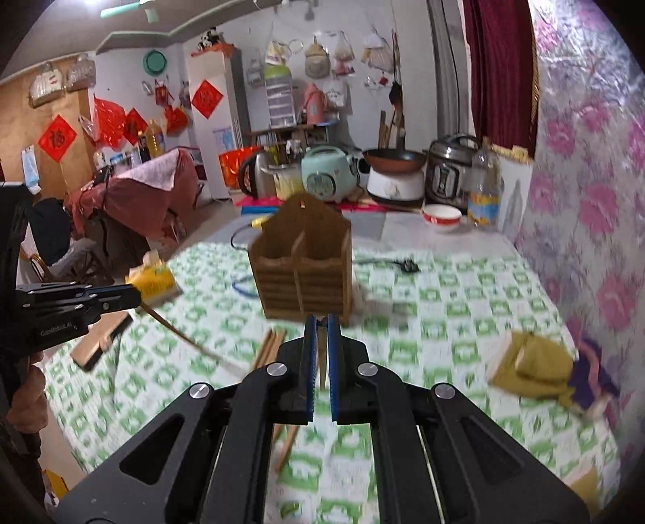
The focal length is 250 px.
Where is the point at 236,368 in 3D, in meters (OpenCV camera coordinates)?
(-0.122, 0.156, 0.314)

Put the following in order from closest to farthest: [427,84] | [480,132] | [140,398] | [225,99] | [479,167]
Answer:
[140,398]
[479,167]
[480,132]
[427,84]
[225,99]

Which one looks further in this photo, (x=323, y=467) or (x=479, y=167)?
(x=479, y=167)

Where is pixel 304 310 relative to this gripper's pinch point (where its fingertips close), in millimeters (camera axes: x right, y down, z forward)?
(-30, 46, 257)

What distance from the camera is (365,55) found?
1709 millimetres

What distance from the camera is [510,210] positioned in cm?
69.0

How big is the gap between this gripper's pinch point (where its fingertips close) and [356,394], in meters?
0.061

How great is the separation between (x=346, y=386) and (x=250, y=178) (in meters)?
1.161

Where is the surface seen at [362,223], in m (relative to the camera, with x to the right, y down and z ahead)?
(0.129, -0.113, 0.790)

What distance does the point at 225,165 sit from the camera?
198.3 cm

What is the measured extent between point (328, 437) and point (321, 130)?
2.188m

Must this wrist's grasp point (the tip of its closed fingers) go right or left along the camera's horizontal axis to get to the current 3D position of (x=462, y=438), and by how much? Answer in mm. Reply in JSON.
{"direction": "right", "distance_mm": 32}

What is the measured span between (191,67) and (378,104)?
6.547ft

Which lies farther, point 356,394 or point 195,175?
point 195,175

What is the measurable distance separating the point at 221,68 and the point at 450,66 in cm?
214.6

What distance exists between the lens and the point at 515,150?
468mm

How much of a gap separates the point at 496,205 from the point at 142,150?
2153 mm

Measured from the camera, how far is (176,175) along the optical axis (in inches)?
64.77

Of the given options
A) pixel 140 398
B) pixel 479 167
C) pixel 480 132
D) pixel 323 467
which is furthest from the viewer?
pixel 480 132

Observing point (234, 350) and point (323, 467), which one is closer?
point (323, 467)

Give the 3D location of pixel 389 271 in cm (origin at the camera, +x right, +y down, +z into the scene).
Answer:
(14.0, 2.8, 50.8)

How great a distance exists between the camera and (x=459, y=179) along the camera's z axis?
743mm

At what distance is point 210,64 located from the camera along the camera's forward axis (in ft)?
5.639

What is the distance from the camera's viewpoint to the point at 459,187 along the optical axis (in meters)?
0.758

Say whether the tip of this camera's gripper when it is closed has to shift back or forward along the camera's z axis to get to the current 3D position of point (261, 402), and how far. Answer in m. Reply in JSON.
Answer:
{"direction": "back", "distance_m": 0.069}

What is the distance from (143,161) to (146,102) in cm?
128.4

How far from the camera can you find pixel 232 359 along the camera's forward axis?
328 millimetres
